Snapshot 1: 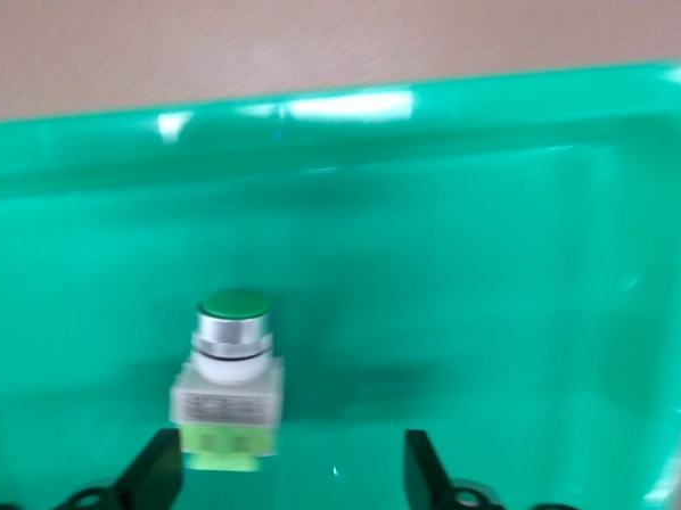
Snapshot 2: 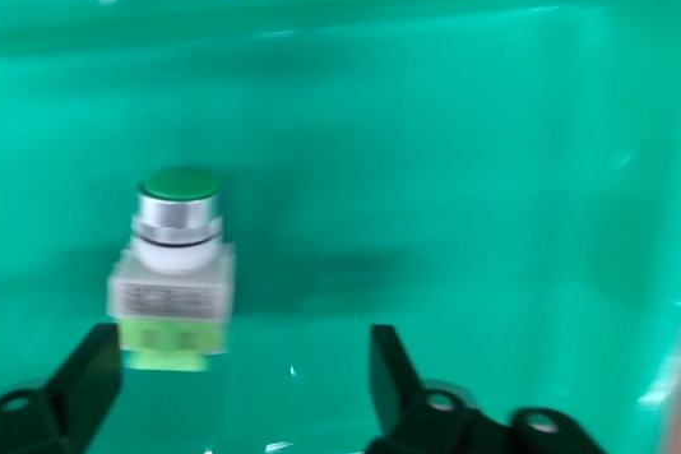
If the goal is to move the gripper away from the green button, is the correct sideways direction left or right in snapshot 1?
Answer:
right
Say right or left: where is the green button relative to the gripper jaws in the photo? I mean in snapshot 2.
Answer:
left
